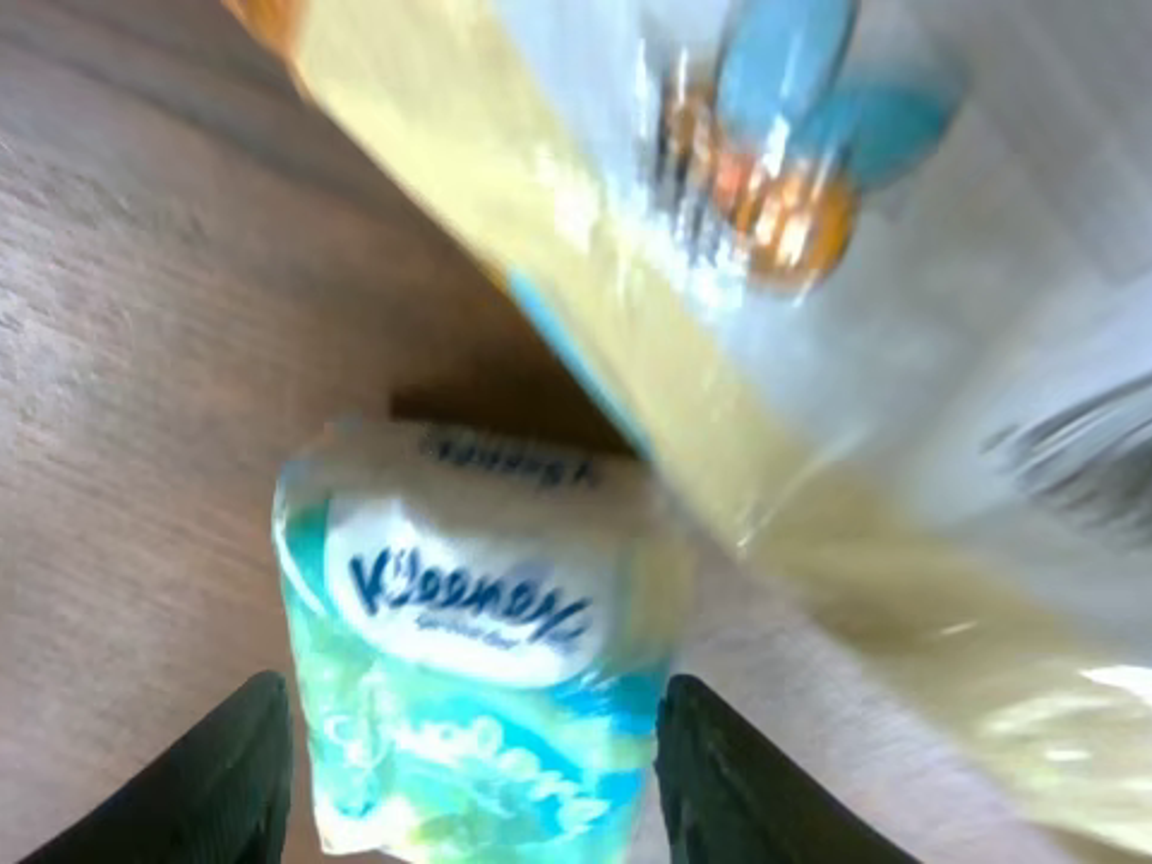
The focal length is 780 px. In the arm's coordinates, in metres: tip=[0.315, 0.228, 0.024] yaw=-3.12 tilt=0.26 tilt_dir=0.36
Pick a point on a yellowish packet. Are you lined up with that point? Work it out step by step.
Yellowish packet: pixel (673, 313)
Spot straight below the gripper: (470, 709)
Error right in the picture ≈ 0.018 m
Error up in the picture ≈ 0.043 m
Picture right, in the arm's axes = (cos(yaw), sin(yaw)) = (cos(-3.12), sin(-3.12)) = (-1.000, -0.022)
Picture up, in the arm's axes = (-sin(yaw), cos(yaw)) = (0.022, -1.000)
Move = error right × picture right + error up × picture up = 0.018 × (-1.000, -0.022) + 0.043 × (0.022, -1.000) = (-0.017, -0.043) m
Target = tip + move = (0.315, 0.228) + (-0.017, -0.043) = (0.298, 0.185) m
Distance to move = √((-0.017)² + (-0.043)²) = 0.046 m
Lined up (within 0.02 m)? 0.046 ≥ 0.02, so no
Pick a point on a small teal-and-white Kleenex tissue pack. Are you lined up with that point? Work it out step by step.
Small teal-and-white Kleenex tissue pack: pixel (478, 649)
Spot straight below the gripper: (470, 709)
Error right in the picture ≈ 0.001 m
Error up in the picture ≈ 0.010 m
Picture right, in the arm's axes = (cos(yaw), sin(yaw)) = (cos(-3.12), sin(-3.12)) = (-1.000, -0.022)
Picture up, in the arm's axes = (-sin(yaw), cos(yaw)) = (0.022, -1.000)
Move = error right × picture right + error up × picture up = 0.001 × (-1.000, -0.022) + 0.010 × (0.022, -1.000) = (-0.001, -0.010) m
Target = tip + move = (0.315, 0.228) + (-0.001, -0.010) = (0.314, 0.218) m
Distance to move = √((-0.001)² + (-0.010)²) = 0.010 m
Lined up (within 0.02 m)? 0.010 < 0.02, so yes
